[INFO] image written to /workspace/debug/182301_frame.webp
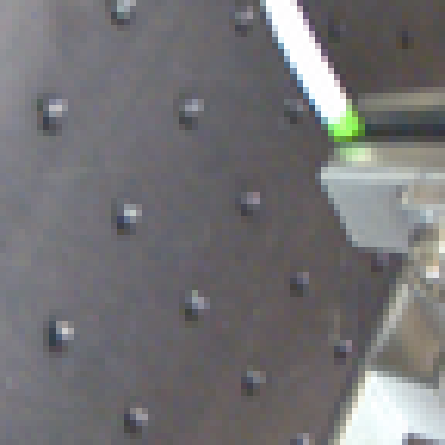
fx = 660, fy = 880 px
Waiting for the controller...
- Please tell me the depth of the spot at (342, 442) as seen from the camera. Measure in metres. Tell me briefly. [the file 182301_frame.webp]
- Measured from the camera, the spot at (342, 442) is 0.185m away.
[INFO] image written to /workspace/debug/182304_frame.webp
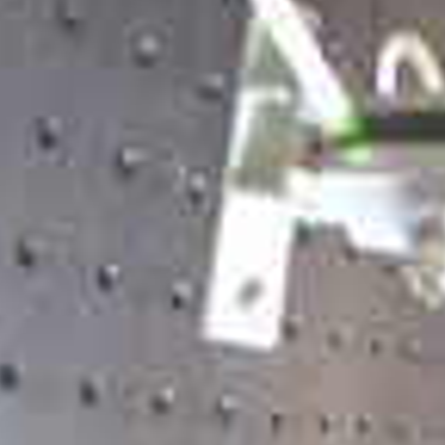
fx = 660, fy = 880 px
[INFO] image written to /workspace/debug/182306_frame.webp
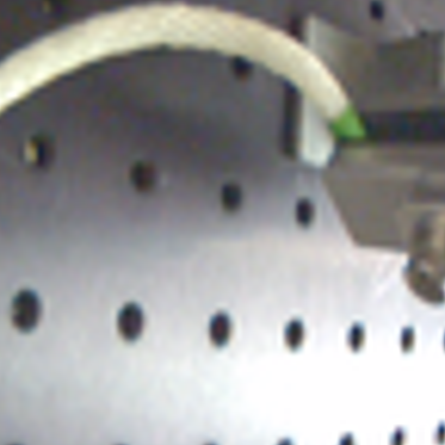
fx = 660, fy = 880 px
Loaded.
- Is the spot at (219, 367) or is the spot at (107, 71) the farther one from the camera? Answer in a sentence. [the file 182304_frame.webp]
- Between the spot at (107, 71) and the spot at (219, 367), the one that lies farther from the camera is the spot at (219, 367).
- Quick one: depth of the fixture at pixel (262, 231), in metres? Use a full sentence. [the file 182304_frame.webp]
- The distance from the camera to the fixture at pixel (262, 231) comes out to 0.210m.
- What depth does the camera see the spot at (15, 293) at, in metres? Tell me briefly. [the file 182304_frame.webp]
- The spot at (15, 293) lies at roughly 0.164m from the camera.
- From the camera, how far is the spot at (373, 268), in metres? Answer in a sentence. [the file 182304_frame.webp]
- Relative to the camera, the spot at (373, 268) sits at a depth of 0.251m.
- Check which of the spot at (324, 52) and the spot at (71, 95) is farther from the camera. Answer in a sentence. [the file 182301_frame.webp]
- Comparing how far the spot at (324, 52) and the spot at (71, 95) are from the camera, the farther is the spot at (324, 52).
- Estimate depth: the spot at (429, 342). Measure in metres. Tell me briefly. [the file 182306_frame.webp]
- The camera is separated from the spot at (429, 342) by 0.206m.
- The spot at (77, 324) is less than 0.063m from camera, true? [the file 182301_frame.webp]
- No
